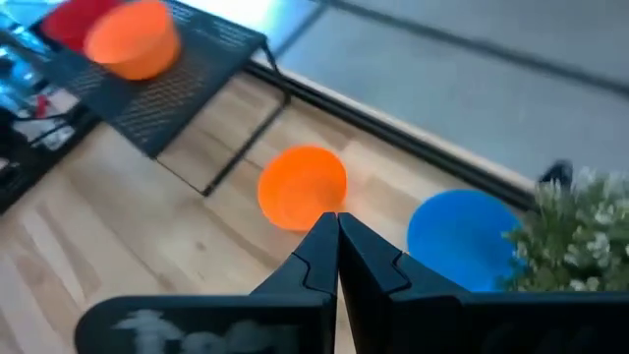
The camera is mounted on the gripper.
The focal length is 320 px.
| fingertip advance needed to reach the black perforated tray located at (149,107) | 31.8 centimetres |
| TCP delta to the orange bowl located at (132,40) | 25.3 centimetres left, then 7.4 centimetres up, then 36.4 centimetres forward |
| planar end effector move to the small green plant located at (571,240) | 18.0 centimetres right, then 7.1 centimetres down |
